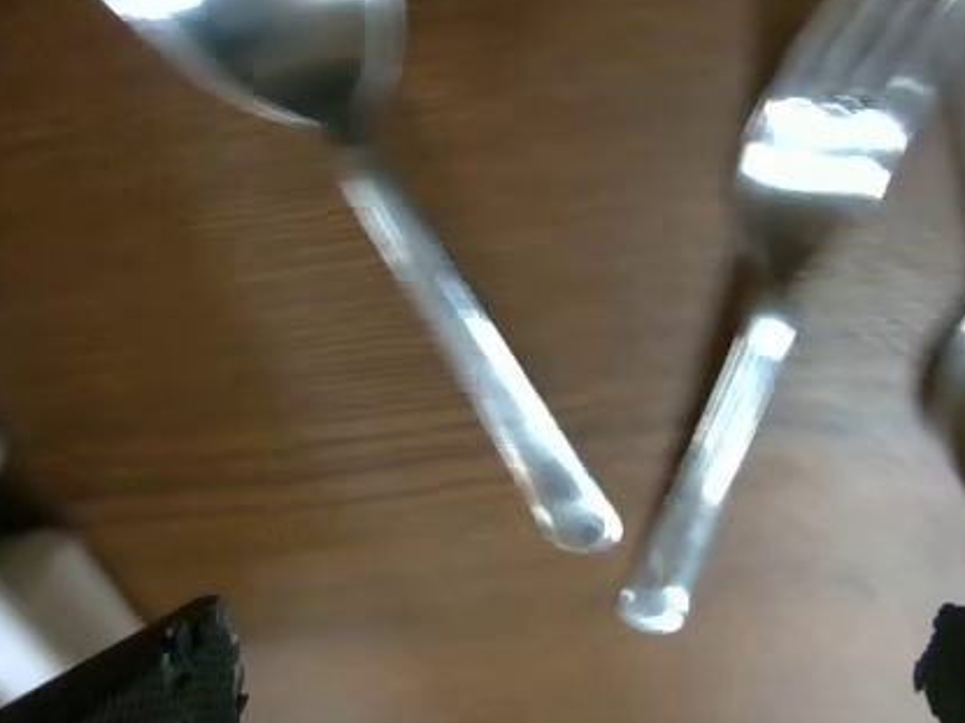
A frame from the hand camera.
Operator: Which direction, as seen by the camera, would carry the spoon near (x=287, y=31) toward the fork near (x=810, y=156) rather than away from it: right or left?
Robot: right
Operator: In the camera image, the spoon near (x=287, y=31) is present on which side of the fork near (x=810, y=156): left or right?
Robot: left
